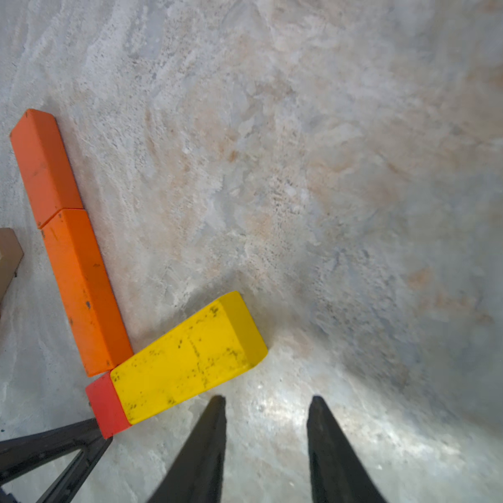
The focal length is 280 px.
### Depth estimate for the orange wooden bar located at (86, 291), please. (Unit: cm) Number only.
15.7

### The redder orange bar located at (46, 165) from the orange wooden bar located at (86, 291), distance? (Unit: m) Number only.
0.073

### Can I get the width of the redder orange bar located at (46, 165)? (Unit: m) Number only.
0.031

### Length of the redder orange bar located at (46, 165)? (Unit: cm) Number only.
6.0

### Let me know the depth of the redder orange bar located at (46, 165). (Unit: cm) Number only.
16.3

